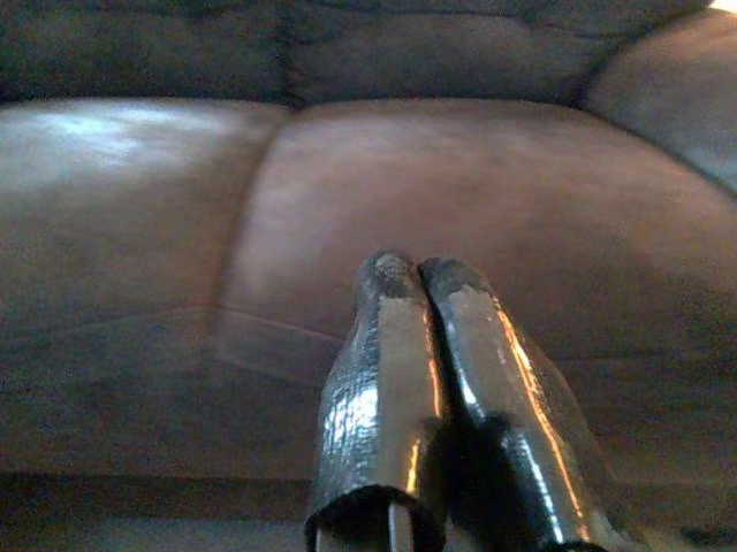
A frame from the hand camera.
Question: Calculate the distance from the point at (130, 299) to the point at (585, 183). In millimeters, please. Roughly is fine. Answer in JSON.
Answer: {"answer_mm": 396}

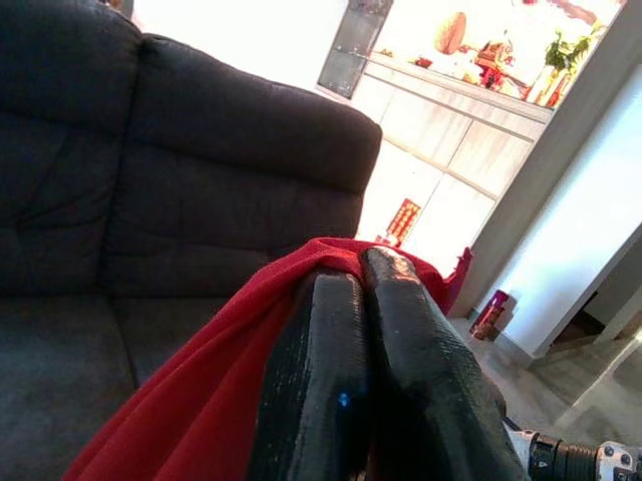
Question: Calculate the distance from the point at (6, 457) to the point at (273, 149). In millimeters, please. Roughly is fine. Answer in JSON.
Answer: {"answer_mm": 679}

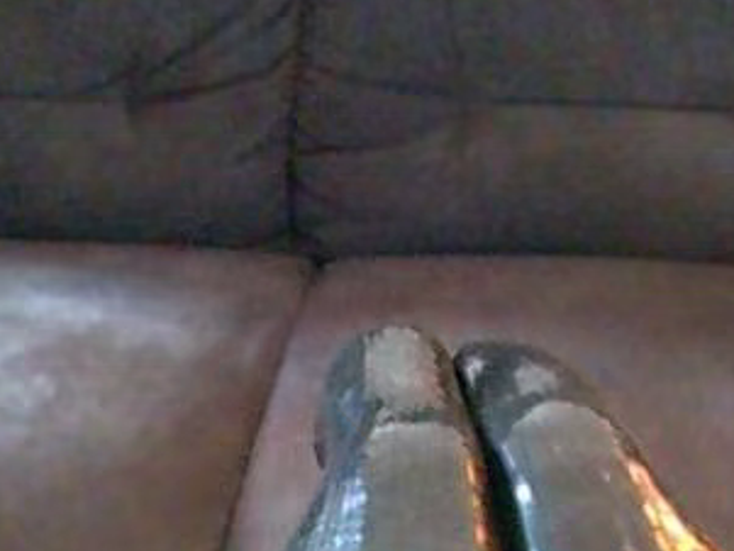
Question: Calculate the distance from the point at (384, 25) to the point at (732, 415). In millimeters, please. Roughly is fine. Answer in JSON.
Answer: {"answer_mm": 456}

